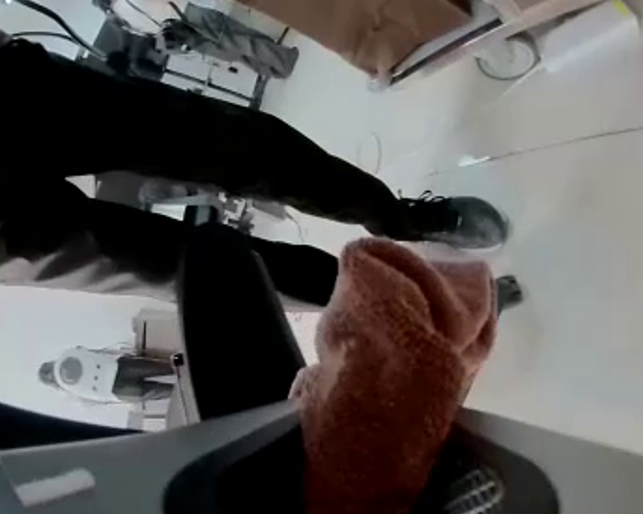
distance the reddish-brown cloth at (395, 374) to pixel (518, 279) ... 0.460 m.
pixel (387, 384) vs pixel (391, 15) closest ... Pixel (387, 384).
pixel (148, 359) z distance from camera ... 2.152 m.
